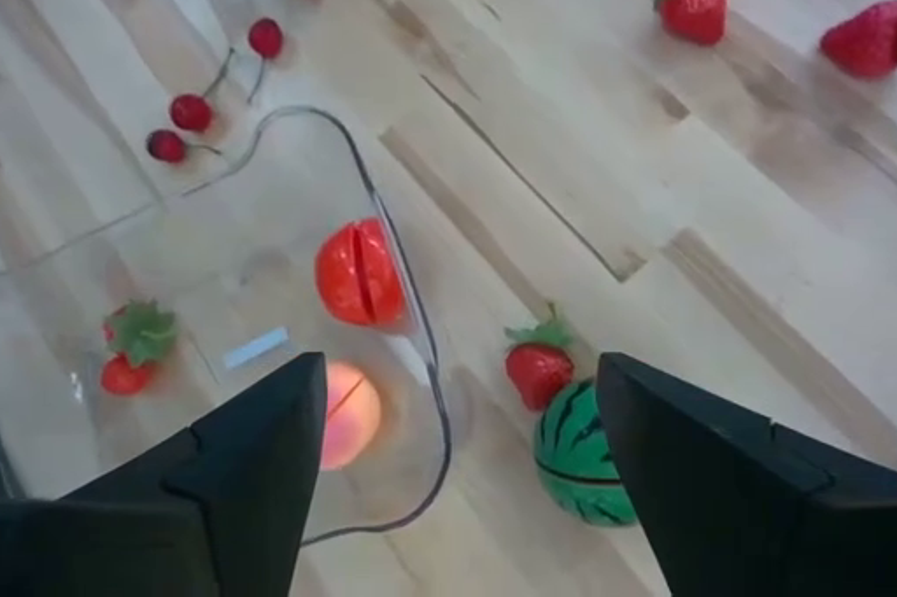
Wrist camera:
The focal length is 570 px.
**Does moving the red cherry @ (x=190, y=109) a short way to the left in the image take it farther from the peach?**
Yes.

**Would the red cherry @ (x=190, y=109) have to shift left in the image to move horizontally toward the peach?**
No.

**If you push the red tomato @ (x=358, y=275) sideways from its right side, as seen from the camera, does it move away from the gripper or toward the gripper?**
Away from the gripper.

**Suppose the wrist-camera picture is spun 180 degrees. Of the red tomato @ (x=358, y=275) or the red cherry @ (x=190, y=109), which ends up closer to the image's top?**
The red tomato.

